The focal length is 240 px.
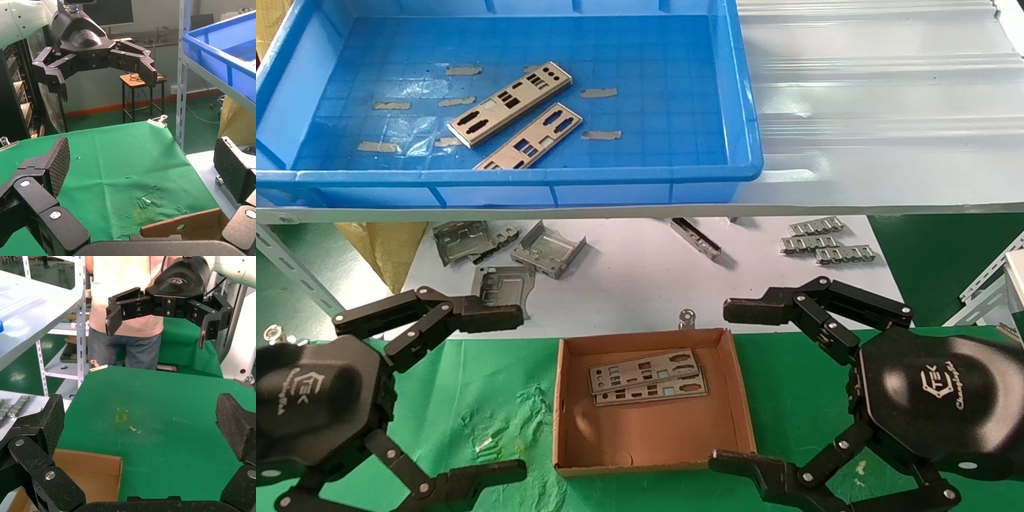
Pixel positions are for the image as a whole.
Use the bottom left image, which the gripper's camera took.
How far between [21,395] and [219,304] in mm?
848

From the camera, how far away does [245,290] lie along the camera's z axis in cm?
171.1

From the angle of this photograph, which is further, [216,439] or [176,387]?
[176,387]

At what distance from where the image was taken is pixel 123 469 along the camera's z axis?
0.54 m

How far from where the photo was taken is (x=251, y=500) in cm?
7.5

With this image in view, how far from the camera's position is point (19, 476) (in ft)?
0.33

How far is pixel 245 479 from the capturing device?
0.08 m

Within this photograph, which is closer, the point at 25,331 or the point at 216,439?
the point at 25,331

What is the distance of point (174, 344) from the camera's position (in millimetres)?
1401

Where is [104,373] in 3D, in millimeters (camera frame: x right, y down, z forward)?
(-87, -38, 890)

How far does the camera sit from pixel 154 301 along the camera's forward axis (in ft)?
1.04

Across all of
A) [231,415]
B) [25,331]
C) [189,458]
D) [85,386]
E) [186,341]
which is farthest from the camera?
[186,341]

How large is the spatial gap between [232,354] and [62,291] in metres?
1.73

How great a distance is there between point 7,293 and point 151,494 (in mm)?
606

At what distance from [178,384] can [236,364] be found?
1.42 meters

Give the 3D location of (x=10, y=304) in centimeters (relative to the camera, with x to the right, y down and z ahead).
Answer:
(-28.2, -19.2, 56.9)

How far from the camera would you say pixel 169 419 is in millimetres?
698
